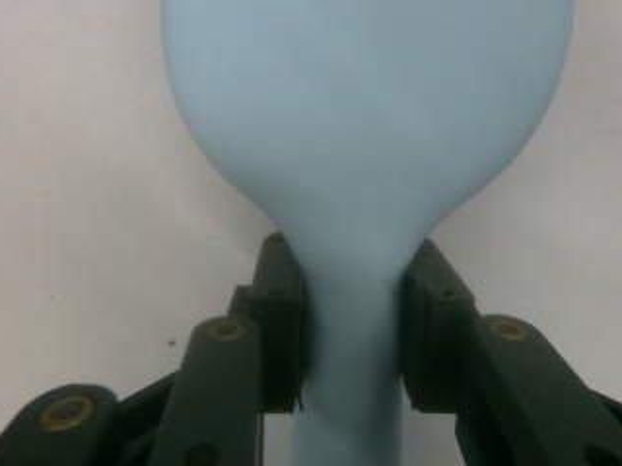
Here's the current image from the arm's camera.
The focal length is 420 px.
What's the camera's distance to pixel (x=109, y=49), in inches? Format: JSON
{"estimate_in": 5.9}
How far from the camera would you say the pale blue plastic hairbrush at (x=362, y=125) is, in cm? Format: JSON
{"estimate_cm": 7.4}
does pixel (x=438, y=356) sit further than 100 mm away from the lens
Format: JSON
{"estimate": false}
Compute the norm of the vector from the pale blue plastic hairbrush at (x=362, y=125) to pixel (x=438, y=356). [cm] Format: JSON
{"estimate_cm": 4.3}
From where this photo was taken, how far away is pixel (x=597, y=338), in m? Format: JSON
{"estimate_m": 0.141}
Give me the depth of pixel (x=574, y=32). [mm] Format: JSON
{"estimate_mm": 142}
